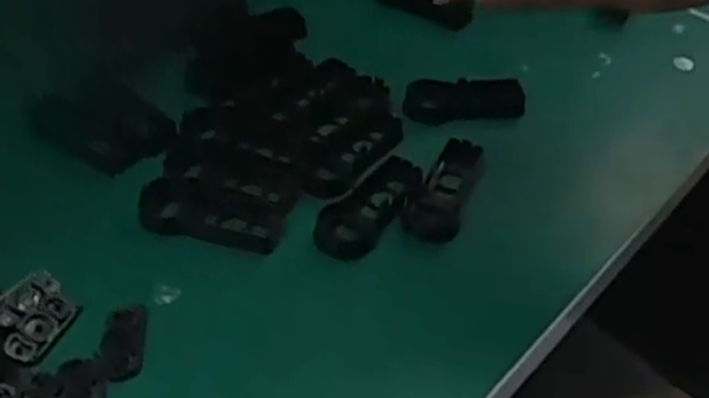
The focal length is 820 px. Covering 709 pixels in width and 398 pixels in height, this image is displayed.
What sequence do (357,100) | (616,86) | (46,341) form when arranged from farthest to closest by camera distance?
1. (616,86)
2. (357,100)
3. (46,341)

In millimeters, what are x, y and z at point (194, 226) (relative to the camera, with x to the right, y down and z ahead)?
(-61, 10, 310)

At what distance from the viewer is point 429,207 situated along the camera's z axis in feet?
1.064

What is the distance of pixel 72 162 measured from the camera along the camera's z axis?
33.8 centimetres

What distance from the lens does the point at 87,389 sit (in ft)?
0.857

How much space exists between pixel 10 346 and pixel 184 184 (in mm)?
89

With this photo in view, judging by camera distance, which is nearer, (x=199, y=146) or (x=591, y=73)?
(x=199, y=146)

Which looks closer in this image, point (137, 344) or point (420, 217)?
point (137, 344)

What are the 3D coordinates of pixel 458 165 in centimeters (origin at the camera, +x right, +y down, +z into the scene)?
(4.5, -1.4, 34.9)

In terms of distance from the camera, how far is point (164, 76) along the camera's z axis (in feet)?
1.229

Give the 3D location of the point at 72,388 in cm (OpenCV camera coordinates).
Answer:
(-9.0, 6.0, 26.1)

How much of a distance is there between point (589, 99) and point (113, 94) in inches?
9.18

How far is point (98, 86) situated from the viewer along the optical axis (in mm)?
360

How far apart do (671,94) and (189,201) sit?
0.262m

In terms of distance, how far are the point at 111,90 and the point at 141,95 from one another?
0.013 meters

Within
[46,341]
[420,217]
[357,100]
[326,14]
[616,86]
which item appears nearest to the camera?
[46,341]

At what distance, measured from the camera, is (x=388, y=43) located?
1.430 ft

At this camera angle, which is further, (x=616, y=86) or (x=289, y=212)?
(x=616, y=86)

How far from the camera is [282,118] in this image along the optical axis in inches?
14.11

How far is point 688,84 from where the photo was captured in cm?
42.5

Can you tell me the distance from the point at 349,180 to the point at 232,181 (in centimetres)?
4.8

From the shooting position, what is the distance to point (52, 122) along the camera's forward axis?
34.5cm
